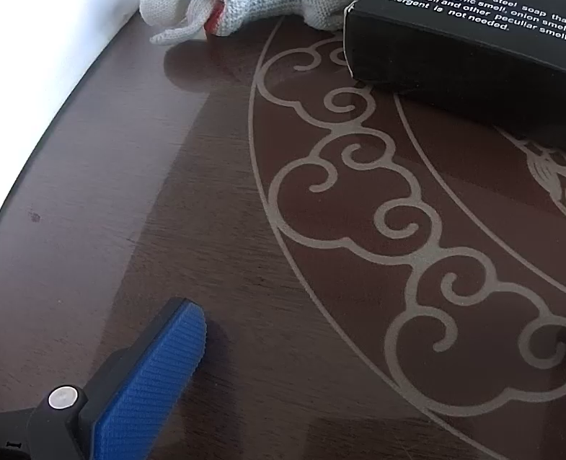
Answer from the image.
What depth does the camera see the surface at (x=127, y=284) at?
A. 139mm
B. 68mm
A.
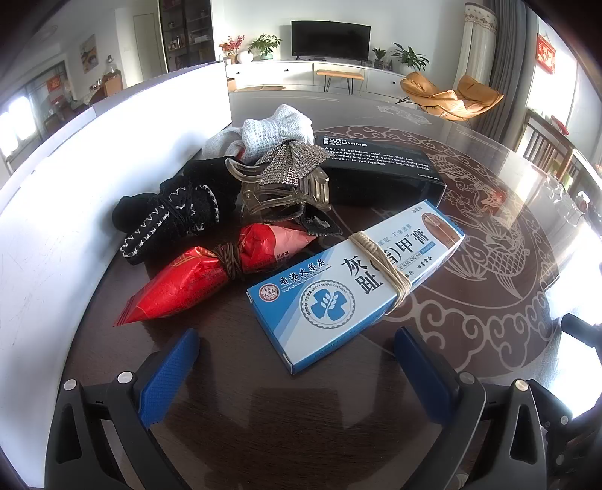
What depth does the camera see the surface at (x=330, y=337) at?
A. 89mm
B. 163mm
A.
